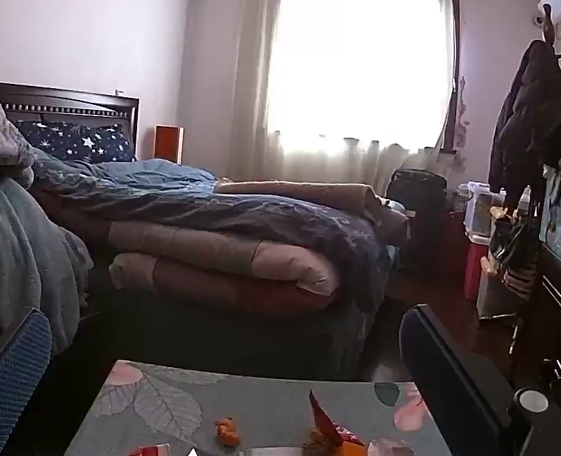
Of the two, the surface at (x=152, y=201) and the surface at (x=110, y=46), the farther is the surface at (x=110, y=46).
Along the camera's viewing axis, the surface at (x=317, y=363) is 35 in out.
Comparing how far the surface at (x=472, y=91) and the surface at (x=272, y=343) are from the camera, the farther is the surface at (x=472, y=91).
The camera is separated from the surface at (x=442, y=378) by 4 in.
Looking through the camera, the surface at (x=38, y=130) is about 81 in away.
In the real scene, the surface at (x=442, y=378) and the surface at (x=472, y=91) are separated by 137 in, point to point.
